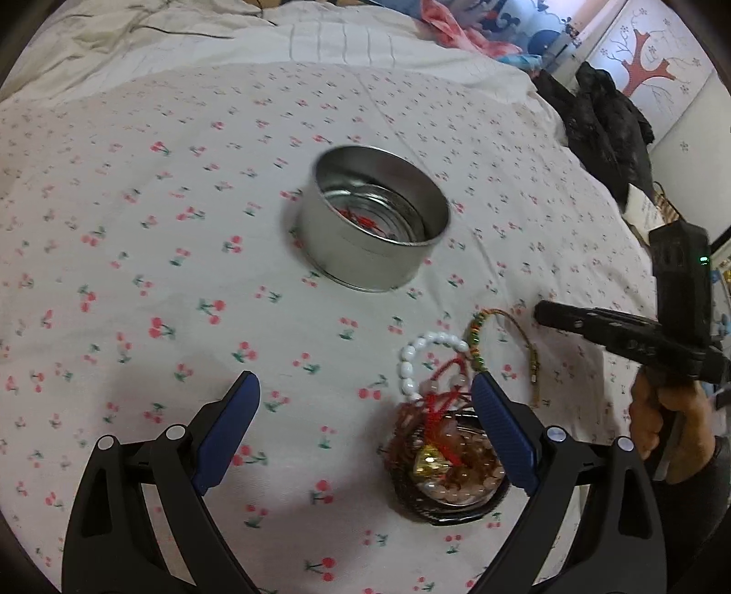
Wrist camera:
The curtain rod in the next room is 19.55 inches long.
<question>If you measured from the camera, would the round silver tin at column 372, row 219 or the point at column 292, row 353 be closer?</question>
<answer>The point at column 292, row 353.</answer>
<question>What is the distance between the camera and the point at column 460, row 443?</question>
<answer>About 140 mm.</answer>
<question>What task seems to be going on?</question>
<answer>Sorting or picking up beaded jewelry</answer>
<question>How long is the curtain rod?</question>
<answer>The curtain rod is 19.55 inches long.</answer>
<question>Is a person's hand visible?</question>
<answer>Yes, at the right</answer>
<question>Is the point at column 482, row 244 at a shallower depth than the cherry-print bedsheet at column 137, row 228?</question>
<answer>No.</answer>
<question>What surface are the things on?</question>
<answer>A bed with a cherry-print sheet</answer>
